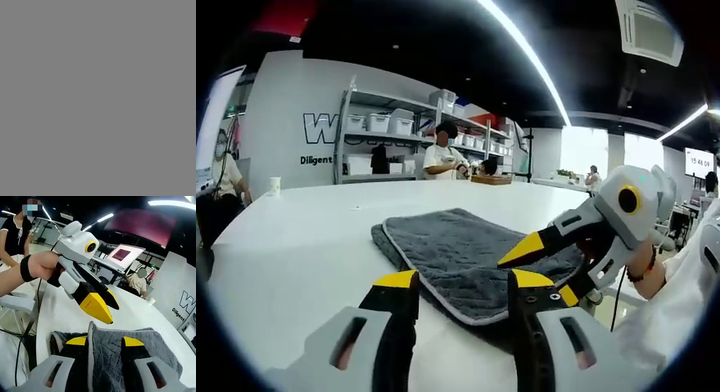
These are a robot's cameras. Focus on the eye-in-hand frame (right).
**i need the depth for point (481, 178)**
around 1.46 metres

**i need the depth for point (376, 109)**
around 2.27 metres

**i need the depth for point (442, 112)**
around 2.68 metres

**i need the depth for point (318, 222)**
around 0.30 metres

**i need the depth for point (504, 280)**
around 0.18 metres

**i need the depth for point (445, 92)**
around 2.66 metres

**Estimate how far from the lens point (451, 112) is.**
around 2.87 metres

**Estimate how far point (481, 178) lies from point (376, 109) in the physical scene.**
around 2.12 metres

